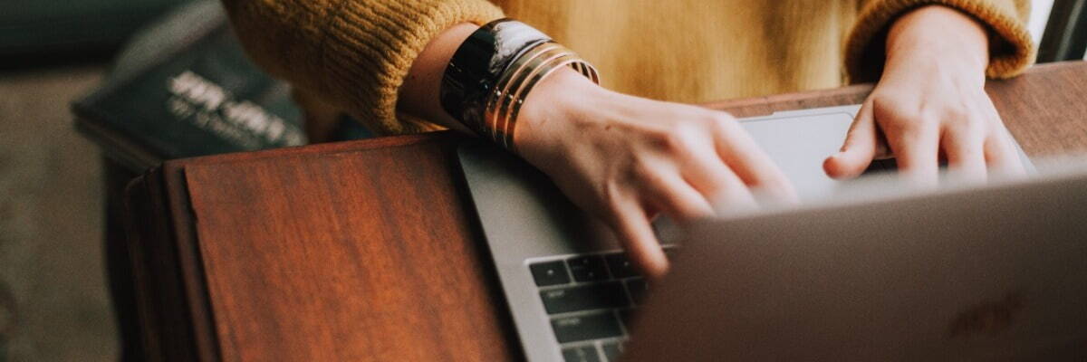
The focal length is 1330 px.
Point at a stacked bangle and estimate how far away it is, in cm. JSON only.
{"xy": [501, 76], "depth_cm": 60.2}
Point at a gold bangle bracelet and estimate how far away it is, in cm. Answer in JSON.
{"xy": [523, 87], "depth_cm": 60.2}
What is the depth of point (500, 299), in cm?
53.4
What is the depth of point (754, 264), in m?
0.421
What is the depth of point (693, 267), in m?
0.415
